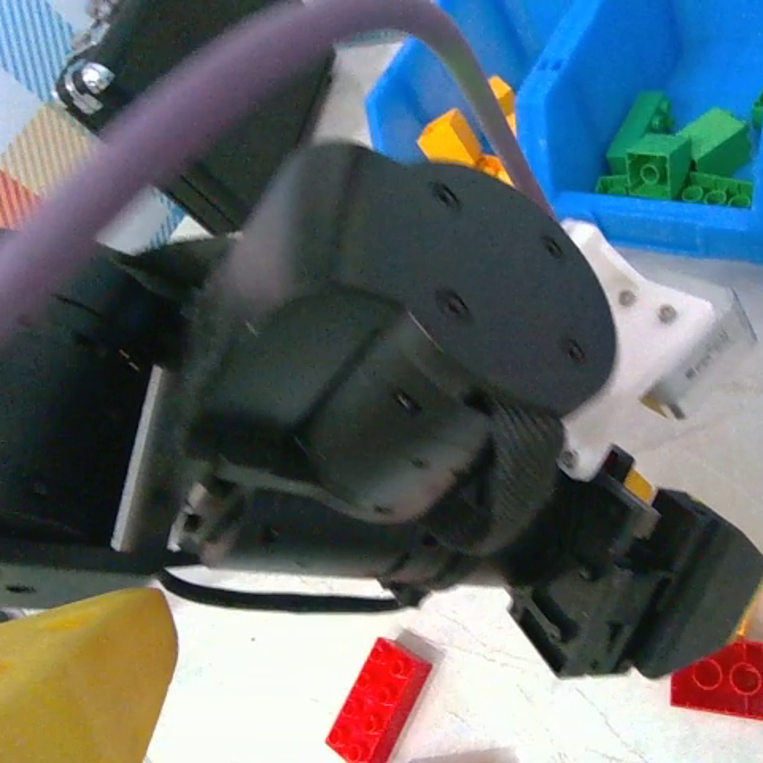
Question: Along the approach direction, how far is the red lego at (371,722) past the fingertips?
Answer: 15.8 centimeters

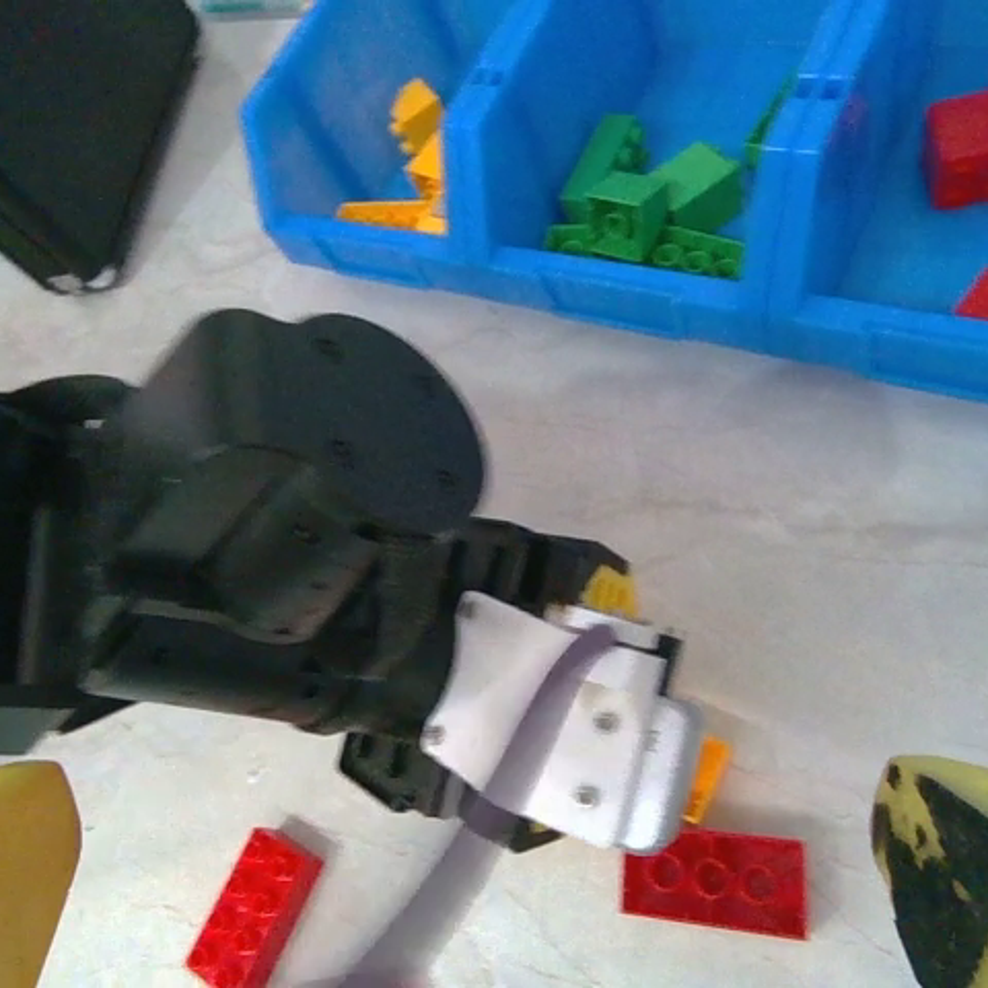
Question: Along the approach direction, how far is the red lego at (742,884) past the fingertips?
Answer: 12.7 centimeters

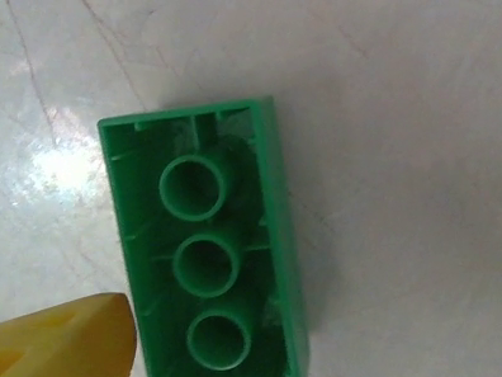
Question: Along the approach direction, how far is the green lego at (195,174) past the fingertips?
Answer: 2.5 centimeters

